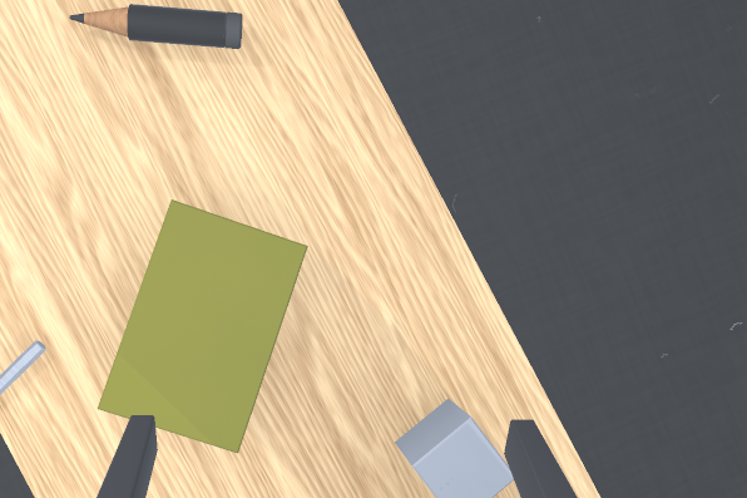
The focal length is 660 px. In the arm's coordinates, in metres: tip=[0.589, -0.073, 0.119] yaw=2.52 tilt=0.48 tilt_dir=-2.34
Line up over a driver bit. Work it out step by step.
Driver bit: pixel (3, 383)
Where the gripper would land: (276, 313)
Error right in the picture ≈ -0.138 m
Error up in the picture ≈ -0.035 m
Picture right, in the arm's axes = (cos(yaw), sin(yaw)) = (cos(2.52), sin(2.52)) = (-0.813, 0.582)
Picture up, in the arm's axes = (-sin(yaw), cos(yaw)) = (-0.582, -0.813)
Move = error right × picture right + error up × picture up = -0.138 × (-0.813, 0.582) + (-0.035) × (-0.582, -0.813) = (0.133, -0.052) m
New position = tip + move = (0.589, -0.073) + (0.133, -0.052) = (0.722, -0.125) m
Length of the move = √(0.133² + (-0.052)²) = 0.143 m
Already lined up (within 0.02 m)? 0.143 ≥ 0.02, so no
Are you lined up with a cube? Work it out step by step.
Cube: pixel (455, 460)
Where the gripper would land: (276, 313)
Error right in the picture ≈ 0.087 m
Error up in the picture ≈ -0.066 m
Picture right, in the arm's axes = (cos(yaw), sin(yaw)) = (cos(2.52), sin(2.52)) = (-0.813, 0.582)
Picture up, in the arm's axes = (-sin(yaw), cos(yaw)) = (-0.582, -0.813)
Move = error right × picture right + error up × picture up = 0.087 × (-0.813, 0.582) + (-0.066) × (-0.582, -0.813) = (-0.032, 0.104) m
New position = tip + move = (0.589, -0.073) + (-0.032, 0.104) = (0.557, 0.031) m
Length of the move = √((-0.032)² + 0.104²) = 0.109 m
Lined up (within 0.02 m)? 0.109 ≥ 0.02, so no
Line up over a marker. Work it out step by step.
Marker: pixel (169, 25)
Where the gripper would land: (276, 313)
Error right in the picture ≈ -0.058 m
Error up in the picture ≈ 0.148 m
Picture right, in the arm's axes = (cos(yaw), sin(yaw)) = (cos(2.52), sin(2.52)) = (-0.813, 0.582)
Picture up, in the arm's axes = (-sin(yaw), cos(yaw)) = (-0.582, -0.813)
Move = error right × picture right + error up × picture up = -0.058 × (-0.813, 0.582) + 0.148 × (-0.582, -0.813) = (-0.039, -0.154) m
New position = tip + move = (0.589, -0.073) + (-0.039, -0.154) = (0.550, -0.227) m
Length of the move = √((-0.039)² + (-0.154)²) = 0.159 m
Already lined up (within 0.02 m)? 0.159 ≥ 0.02, so no
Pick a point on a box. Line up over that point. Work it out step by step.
Box: pixel (203, 326)
Where the gripper would land: (276, 313)
Error right in the picture ≈ -0.036 m
Error up in the picture ≈ 0.000 m
Picture right, in the arm's axes = (cos(yaw), sin(yaw)) = (cos(2.52), sin(2.52)) = (-0.813, 0.582)
Picture up, in the arm's axes = (-sin(yaw), cos(yaw)) = (-0.582, -0.813)
Move = error right × picture right + error up × picture up = -0.036 × (-0.813, 0.582) + 0.000 × (-0.582, -0.813) = (0.029, -0.021) m
New position = tip + move = (0.589, -0.073) + (0.029, -0.021) = (0.618, -0.094) m
Length of the move = √(0.029² + (-0.021)²) = 0.036 m
Already lined up (within 0.02 m)? 0.036 ≥ 0.02, so no
